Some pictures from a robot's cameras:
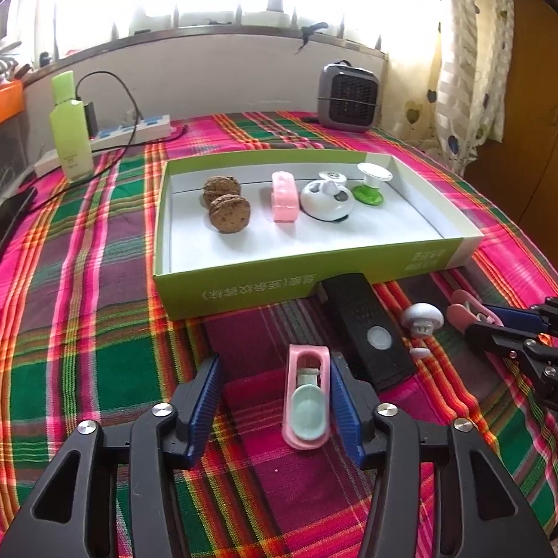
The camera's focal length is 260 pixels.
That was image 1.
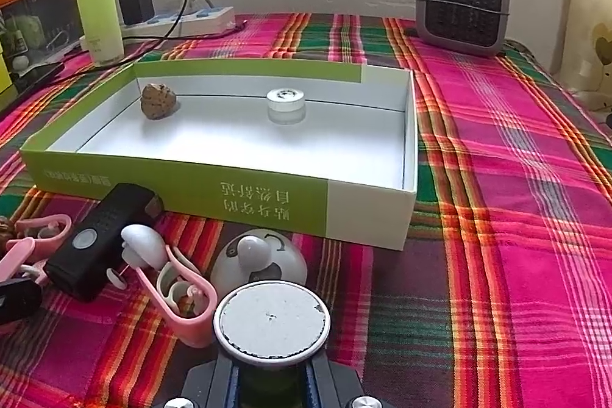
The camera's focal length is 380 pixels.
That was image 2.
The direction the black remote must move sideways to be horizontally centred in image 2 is right.
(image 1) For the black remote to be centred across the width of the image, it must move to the left.
